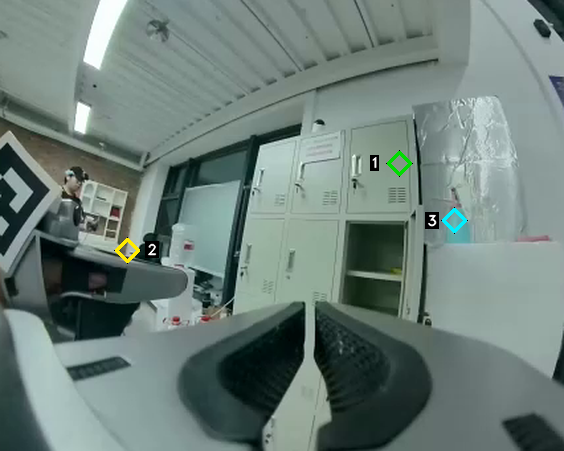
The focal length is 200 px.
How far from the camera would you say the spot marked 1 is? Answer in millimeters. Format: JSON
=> {"value_mm": 696}
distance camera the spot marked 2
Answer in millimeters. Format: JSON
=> {"value_mm": 4108}
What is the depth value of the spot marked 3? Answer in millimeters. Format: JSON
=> {"value_mm": 530}
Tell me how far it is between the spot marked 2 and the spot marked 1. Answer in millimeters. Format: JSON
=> {"value_mm": 5323}
